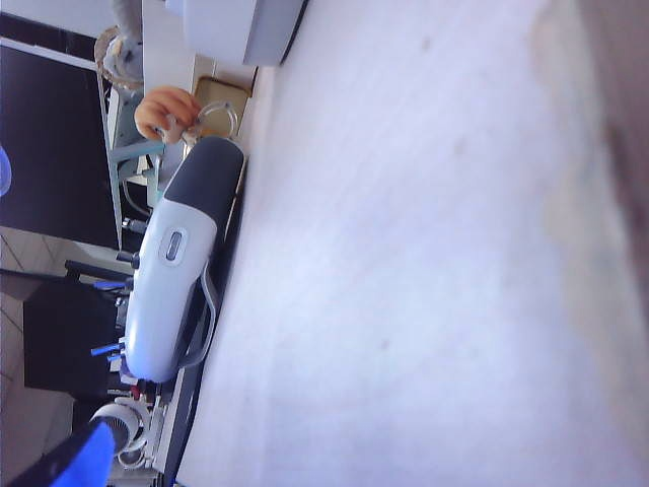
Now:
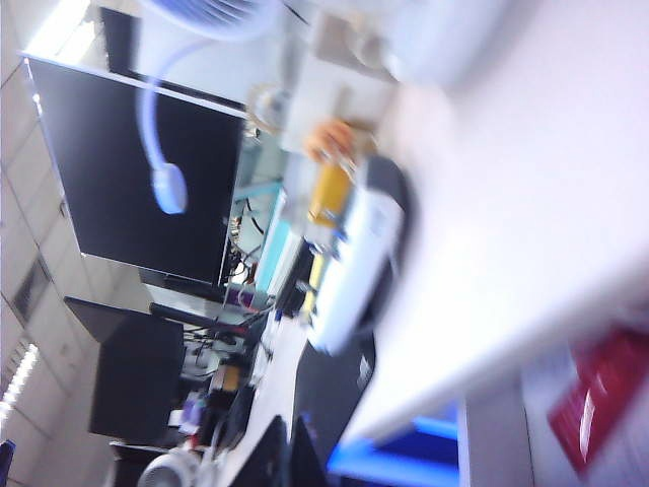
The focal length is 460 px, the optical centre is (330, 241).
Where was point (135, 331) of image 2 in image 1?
[49, 292]
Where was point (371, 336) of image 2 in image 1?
[203, 368]
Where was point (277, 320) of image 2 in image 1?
hidden
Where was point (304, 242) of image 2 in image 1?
hidden
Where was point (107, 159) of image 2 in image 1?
out of view
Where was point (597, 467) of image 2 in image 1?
out of view
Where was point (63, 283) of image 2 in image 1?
hidden
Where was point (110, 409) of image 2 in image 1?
[41, 365]
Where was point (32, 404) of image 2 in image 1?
out of view
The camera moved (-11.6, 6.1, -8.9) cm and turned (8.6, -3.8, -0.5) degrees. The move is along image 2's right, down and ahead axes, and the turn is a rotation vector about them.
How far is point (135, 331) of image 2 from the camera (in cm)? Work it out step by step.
In image 1: (49, 292)
Lens distortion: small
Corrected for the turn = (49, 292) rotated by (-8.6, 3.8, 0.5) degrees = (82, 358)
Disparity in x = 82 − 135 = -53 px
Pixels from centre = 82 − 330 = -248 px
Depth = (focal length × move right − pixels from centre × move ahead) ÷ disparity = (460 × (-11.6) − (-248) × (-8.9)) ÷ (-53) = (-5336 − 2207.2) ÷ (-53) = -7543.2 ÷ (-53) = 142.3 cm
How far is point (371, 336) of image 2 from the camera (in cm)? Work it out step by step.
In image 1: (203, 368)
Lens distortion: small
Corrected for the turn = (203, 368) rotated by (-8.6, 3.8, 0.5) degrees = (228, 442)
Disparity in x = 228 − 371 = -143 px
Pixels from centre = 228 − 330 = -102 px
Depth = (focal length × move right − pixels from centre × move ahead) ÷ disparity = (460 × (-11.6) − (-102) × (-8.9)) ÷ (-143) = (-5336 − 907.8) ÷ (-143) = -6243.8 ÷ (-143) = 43.7 cm
